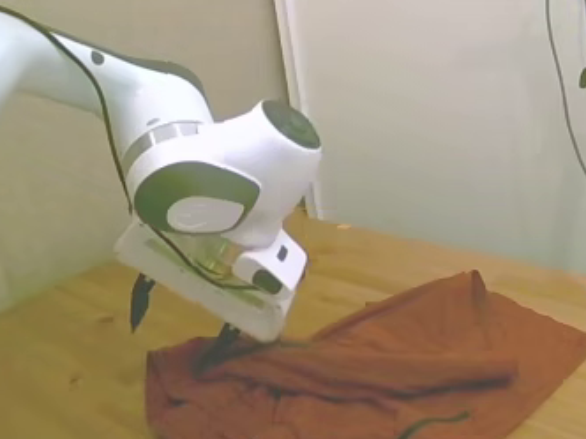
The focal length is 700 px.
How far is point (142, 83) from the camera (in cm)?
65.3
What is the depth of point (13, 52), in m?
0.497
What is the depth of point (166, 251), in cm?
73.7
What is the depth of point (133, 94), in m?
0.651
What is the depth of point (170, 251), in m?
0.736
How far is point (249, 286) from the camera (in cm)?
71.5
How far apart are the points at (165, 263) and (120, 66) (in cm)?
22.5
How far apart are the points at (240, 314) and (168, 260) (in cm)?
9.7
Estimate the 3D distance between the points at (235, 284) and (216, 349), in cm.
10.3
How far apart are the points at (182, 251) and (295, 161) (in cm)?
18.3
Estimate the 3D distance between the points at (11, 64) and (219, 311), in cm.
37.1
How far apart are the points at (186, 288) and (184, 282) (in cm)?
0.7
